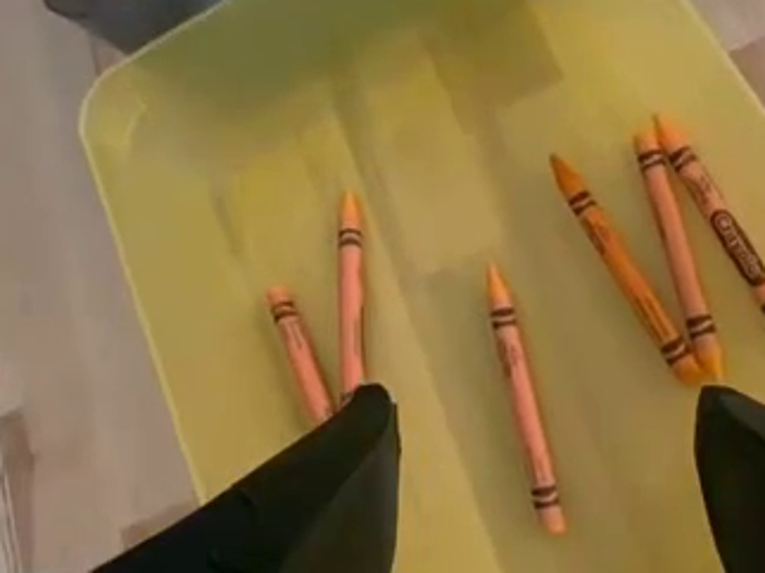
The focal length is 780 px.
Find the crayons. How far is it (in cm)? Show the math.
Position in the image: (521, 374)
Endpoints: (492, 264), (555, 533)
Apparent size = √((555 − 492)² + (533 − 264)²) = 276 px
Physical size ≈ 9.3 cm
Depth = focal length × physical size ÷ apparent size = 780 × 9.3 ÷ 276 = 26.3 cm
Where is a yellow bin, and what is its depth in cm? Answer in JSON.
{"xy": [165, 74], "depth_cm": 28.3}
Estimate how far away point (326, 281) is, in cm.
29.3
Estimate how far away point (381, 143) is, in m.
0.30
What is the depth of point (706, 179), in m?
0.26
